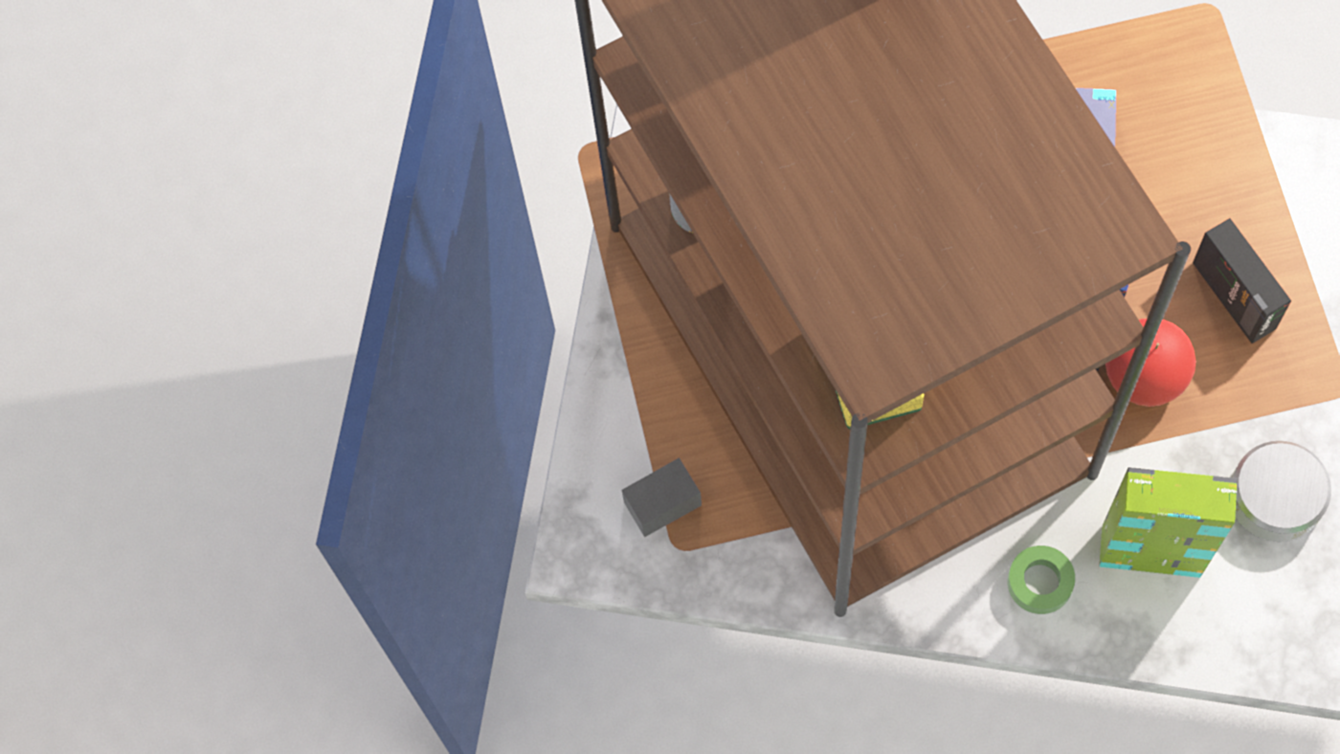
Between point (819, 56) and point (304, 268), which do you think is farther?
point (304, 268)

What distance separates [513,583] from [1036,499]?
42.93 inches

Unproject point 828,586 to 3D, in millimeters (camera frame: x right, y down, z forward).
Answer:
(139, 183, 2183)

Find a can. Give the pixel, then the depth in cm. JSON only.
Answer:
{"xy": [1281, 491], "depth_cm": 217.3}

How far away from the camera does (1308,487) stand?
2173 millimetres

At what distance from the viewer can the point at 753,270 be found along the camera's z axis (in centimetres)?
191.7

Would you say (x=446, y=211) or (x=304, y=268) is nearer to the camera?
(x=446, y=211)

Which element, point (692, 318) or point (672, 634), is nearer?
point (692, 318)

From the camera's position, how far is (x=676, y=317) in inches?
89.37

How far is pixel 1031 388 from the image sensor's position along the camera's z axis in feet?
6.154

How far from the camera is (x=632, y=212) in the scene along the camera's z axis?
7.567 feet

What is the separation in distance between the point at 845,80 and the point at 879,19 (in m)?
0.055

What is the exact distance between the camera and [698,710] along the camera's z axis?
3.081m

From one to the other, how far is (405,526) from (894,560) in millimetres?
506

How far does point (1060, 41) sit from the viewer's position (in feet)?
7.762

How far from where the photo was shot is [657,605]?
2.197m

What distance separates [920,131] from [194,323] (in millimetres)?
1719

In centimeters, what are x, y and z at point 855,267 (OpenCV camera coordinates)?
(12.9, -7.6, 173.2)
